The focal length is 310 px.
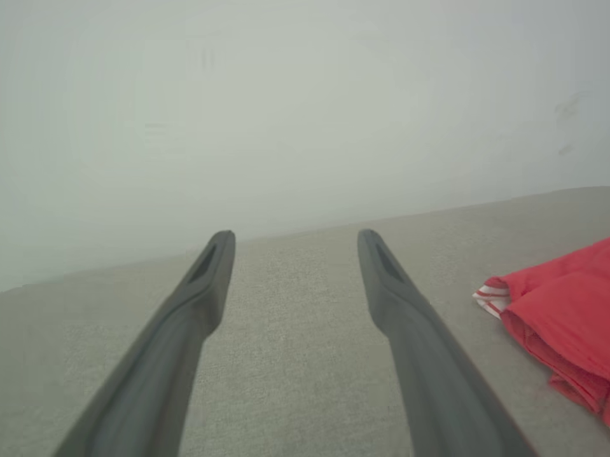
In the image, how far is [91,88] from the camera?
456 millimetres

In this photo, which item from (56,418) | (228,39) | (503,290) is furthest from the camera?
(228,39)

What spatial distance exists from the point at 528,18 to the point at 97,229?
0.874 meters

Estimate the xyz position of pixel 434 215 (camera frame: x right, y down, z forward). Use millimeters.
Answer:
(193, -20, 462)

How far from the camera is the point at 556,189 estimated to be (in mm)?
727

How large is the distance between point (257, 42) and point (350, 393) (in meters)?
0.489

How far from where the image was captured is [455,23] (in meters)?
0.517

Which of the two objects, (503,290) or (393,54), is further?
(393,54)

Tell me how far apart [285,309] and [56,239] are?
491 millimetres

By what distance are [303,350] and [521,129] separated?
0.669m

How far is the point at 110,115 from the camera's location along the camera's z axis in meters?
0.477

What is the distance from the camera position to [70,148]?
487mm

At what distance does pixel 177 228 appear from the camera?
57.8cm

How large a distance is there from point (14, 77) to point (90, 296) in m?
0.351

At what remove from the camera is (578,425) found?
19.2cm

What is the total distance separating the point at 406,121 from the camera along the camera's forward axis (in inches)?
22.78

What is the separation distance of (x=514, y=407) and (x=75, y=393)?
1.072ft

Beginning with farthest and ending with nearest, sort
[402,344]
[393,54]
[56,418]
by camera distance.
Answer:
[393,54]
[56,418]
[402,344]

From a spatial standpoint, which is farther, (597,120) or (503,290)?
(597,120)

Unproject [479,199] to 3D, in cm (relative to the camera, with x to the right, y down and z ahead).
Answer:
(39.5, -6.6, 69.4)

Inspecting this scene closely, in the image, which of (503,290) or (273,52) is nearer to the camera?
(503,290)

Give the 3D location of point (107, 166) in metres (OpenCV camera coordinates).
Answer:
(-0.327, -0.104, 0.509)

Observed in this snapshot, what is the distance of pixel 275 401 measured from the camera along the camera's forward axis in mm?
227
